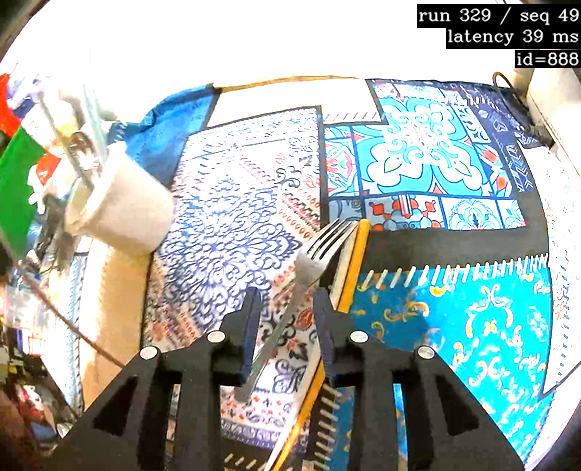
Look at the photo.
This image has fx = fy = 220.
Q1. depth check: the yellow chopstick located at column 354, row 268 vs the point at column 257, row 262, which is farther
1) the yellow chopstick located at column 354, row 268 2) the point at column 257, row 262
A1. 2

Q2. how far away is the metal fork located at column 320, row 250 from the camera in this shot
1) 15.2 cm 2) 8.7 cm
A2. 1

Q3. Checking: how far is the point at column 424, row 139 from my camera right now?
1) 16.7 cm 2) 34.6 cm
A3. 1

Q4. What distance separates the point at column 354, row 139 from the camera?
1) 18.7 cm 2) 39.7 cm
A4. 1

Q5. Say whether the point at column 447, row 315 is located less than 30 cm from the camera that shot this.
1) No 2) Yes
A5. 2

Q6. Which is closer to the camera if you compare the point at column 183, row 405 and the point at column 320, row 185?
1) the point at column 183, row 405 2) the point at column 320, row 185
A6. 1

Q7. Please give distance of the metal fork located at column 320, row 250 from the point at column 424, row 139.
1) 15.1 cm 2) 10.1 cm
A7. 1

